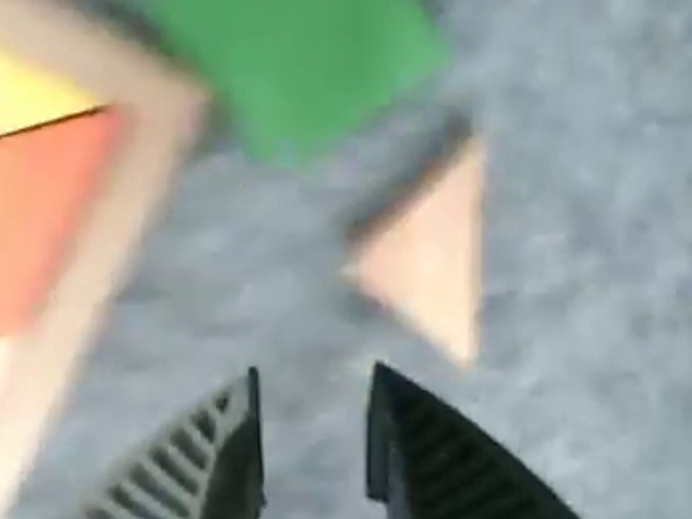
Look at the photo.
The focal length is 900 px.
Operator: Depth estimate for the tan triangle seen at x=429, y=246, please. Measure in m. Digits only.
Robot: 0.160
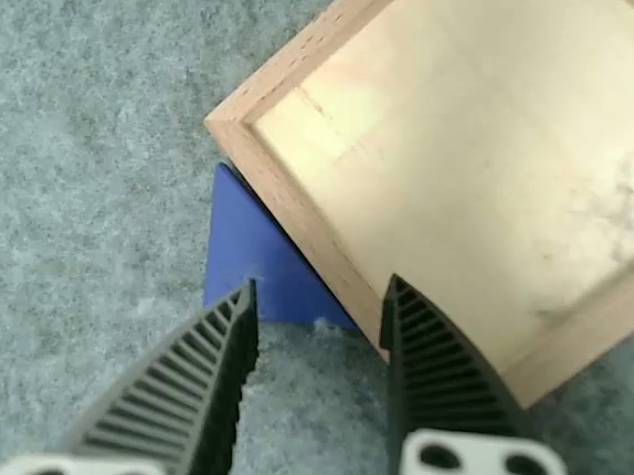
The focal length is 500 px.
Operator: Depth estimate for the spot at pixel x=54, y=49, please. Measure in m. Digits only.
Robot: 0.173
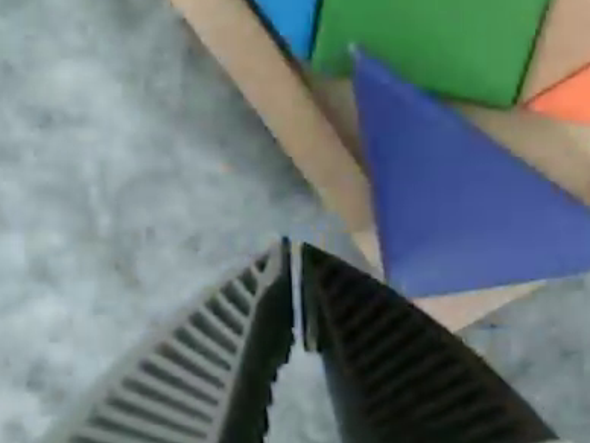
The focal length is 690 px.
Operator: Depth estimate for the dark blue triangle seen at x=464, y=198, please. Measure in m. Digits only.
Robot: 0.110
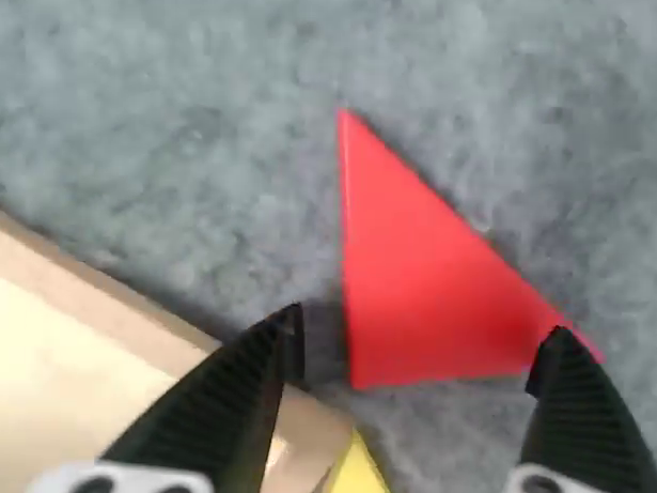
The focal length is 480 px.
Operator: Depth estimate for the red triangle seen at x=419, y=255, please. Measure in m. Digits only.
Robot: 0.120
